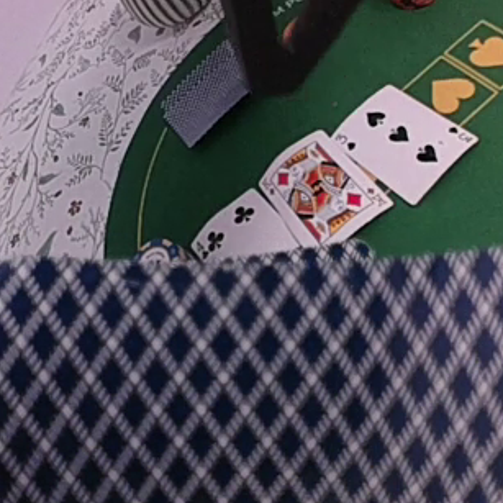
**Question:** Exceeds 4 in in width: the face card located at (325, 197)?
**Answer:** Nope.

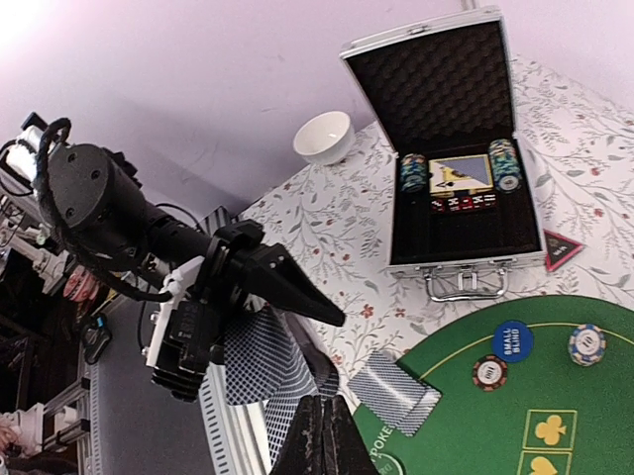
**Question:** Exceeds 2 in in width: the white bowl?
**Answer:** Yep.

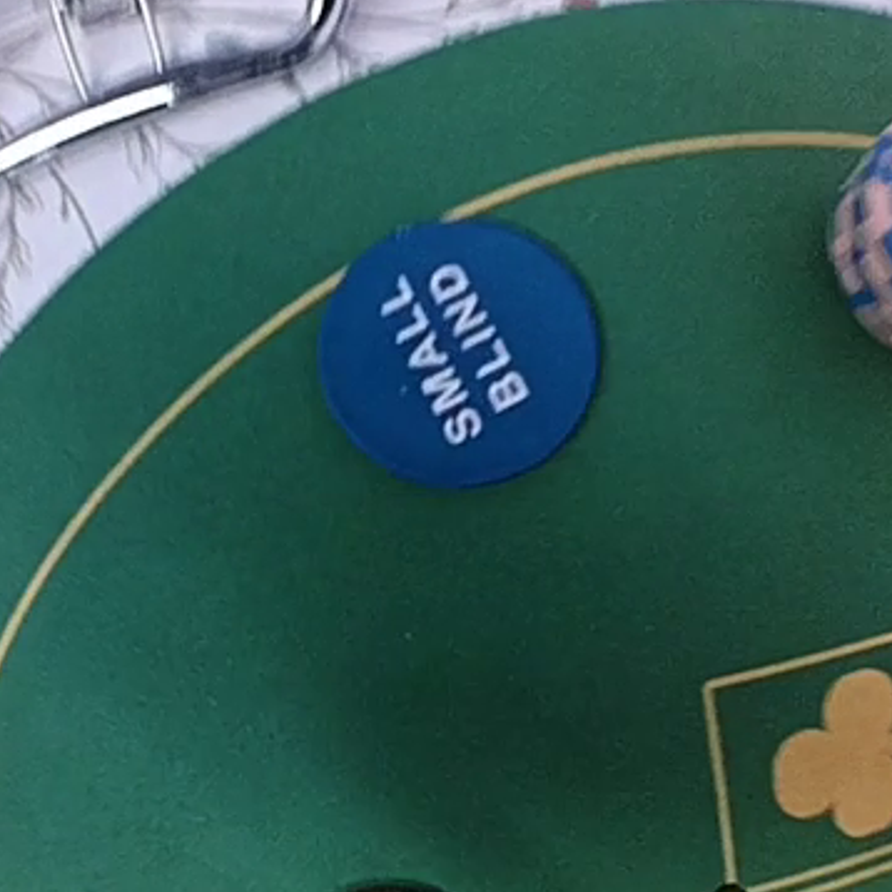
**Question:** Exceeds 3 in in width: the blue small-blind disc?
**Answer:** Nope.

